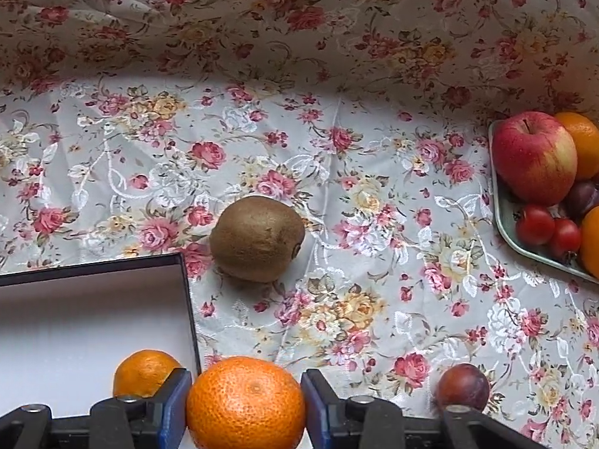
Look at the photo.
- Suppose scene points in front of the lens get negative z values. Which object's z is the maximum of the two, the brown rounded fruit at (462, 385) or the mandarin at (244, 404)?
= the mandarin
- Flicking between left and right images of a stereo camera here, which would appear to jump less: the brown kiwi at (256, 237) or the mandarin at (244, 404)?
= the brown kiwi
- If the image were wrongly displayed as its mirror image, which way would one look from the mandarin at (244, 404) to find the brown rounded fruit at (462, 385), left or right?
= left
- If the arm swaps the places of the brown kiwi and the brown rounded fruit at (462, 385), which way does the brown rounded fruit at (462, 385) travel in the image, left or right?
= left
